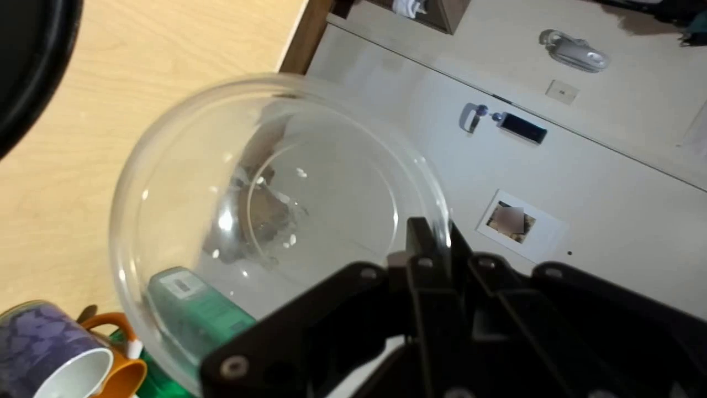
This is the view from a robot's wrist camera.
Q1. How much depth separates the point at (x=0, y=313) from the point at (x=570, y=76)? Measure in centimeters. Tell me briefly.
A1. The point at (x=570, y=76) is 129 centimetres farther back.

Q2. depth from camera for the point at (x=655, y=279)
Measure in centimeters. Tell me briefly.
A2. The camera is 167 centimetres from the point at (x=655, y=279).

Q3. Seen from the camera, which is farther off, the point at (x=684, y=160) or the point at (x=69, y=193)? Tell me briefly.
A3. The point at (x=684, y=160) sits farther back.

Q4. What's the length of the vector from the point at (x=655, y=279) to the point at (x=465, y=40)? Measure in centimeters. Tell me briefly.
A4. It's about 129 centimetres.

